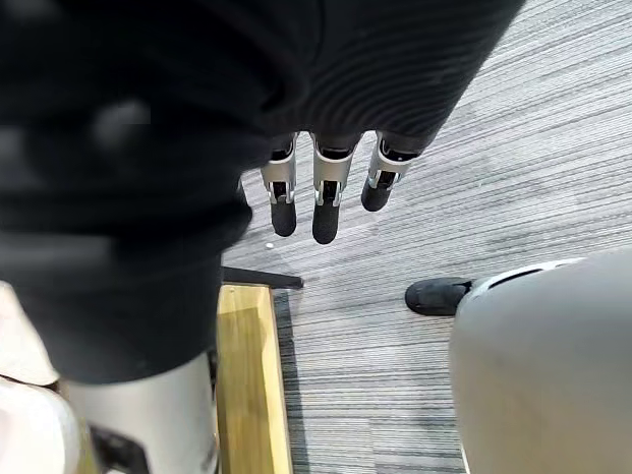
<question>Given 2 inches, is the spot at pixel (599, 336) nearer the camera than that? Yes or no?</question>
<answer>No</answer>
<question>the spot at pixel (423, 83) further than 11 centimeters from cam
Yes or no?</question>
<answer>No</answer>
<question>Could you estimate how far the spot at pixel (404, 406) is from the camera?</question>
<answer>About 54.5 centimeters</answer>
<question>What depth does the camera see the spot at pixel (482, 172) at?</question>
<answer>About 55.0 centimeters</answer>
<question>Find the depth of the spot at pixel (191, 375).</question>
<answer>About 5.9 centimeters</answer>
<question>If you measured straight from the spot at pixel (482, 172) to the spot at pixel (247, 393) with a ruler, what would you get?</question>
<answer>About 58.5 centimeters</answer>
